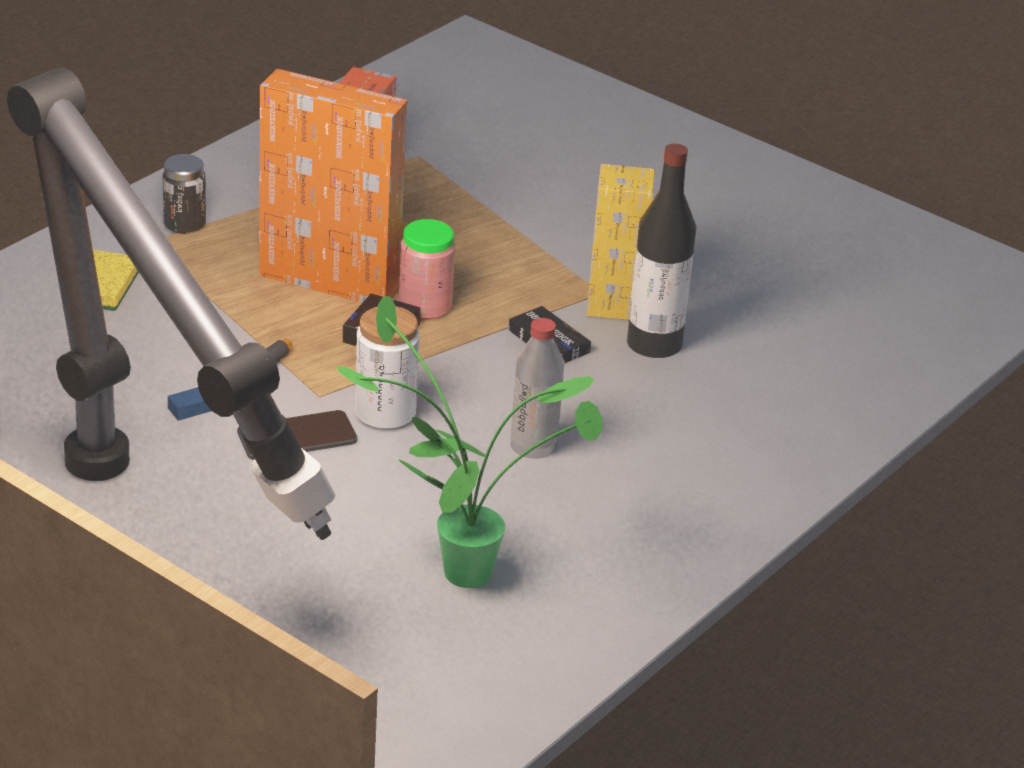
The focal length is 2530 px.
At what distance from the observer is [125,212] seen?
2797mm

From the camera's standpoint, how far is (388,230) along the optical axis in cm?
338.2

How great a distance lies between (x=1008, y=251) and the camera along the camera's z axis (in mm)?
3678

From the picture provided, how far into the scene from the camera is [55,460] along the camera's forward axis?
3134mm

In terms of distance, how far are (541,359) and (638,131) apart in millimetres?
875

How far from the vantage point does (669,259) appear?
10.854 feet

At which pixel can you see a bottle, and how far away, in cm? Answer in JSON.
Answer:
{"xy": [530, 381], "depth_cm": 313.2}

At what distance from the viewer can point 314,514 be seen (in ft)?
9.181

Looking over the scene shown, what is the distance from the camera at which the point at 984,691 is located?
3873 mm

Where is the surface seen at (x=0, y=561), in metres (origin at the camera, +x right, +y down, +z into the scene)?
(-0.543, 0.189, 2.687)

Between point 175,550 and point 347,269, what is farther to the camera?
point 347,269

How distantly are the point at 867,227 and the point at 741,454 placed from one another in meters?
0.618

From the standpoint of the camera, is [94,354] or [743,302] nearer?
[94,354]

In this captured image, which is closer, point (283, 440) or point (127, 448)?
point (283, 440)

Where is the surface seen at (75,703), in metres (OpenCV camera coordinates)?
(-0.468, 0.343, 2.715)

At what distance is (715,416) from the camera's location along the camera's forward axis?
3.297m

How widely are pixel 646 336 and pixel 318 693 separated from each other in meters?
1.093

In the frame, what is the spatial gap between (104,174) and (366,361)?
492mm
